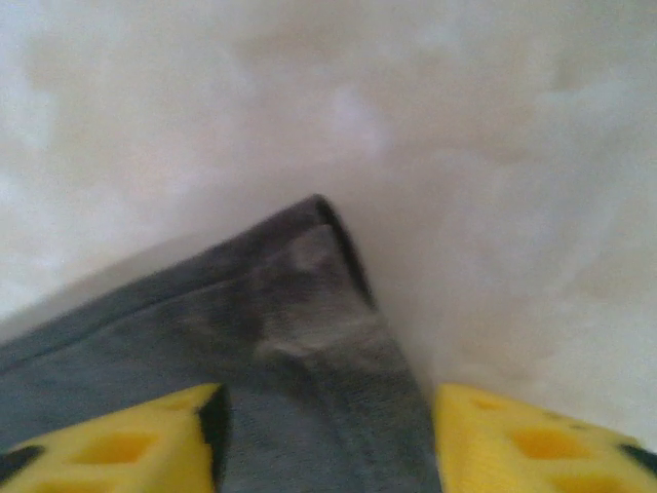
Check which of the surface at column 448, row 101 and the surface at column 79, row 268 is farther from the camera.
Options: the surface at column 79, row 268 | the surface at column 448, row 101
the surface at column 79, row 268
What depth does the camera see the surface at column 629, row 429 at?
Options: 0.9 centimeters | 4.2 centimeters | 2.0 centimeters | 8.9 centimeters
8.9 centimeters
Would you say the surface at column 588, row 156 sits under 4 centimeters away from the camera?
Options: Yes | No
No
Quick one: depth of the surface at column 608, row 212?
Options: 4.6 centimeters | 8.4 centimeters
8.4 centimeters
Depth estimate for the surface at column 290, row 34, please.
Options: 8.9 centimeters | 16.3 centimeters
8.9 centimeters
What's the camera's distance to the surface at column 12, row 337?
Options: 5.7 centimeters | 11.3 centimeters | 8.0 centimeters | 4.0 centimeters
11.3 centimeters
